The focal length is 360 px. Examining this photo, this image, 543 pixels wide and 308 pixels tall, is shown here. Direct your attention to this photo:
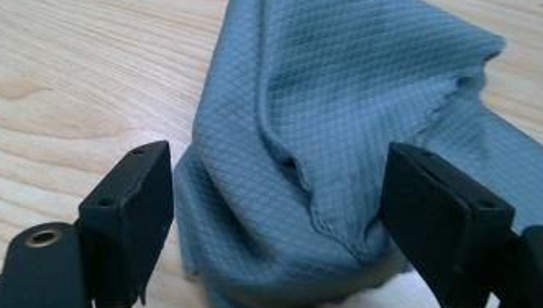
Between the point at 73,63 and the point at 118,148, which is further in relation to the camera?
the point at 73,63

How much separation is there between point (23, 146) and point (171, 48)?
81 mm

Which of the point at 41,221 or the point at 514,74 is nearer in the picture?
the point at 41,221

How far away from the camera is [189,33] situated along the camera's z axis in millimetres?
182

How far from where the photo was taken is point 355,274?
89 millimetres

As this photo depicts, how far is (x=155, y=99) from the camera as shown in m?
0.159

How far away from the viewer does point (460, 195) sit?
0.072 m

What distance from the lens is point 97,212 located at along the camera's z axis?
0.207ft

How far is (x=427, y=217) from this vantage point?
0.259 ft

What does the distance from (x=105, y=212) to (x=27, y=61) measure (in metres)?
0.152

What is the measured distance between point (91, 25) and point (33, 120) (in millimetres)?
64

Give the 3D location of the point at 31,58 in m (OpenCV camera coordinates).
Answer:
(-0.120, -0.048, 0.171)

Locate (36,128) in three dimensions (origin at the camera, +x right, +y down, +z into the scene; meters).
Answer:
(-0.103, -0.011, 0.149)

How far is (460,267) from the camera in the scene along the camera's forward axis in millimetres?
70

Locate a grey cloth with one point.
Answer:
(328,148)

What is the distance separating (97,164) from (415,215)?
0.119m

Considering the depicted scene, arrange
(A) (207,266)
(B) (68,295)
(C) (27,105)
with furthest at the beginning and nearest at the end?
(C) (27,105) > (A) (207,266) > (B) (68,295)

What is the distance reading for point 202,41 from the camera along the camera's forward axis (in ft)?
0.588
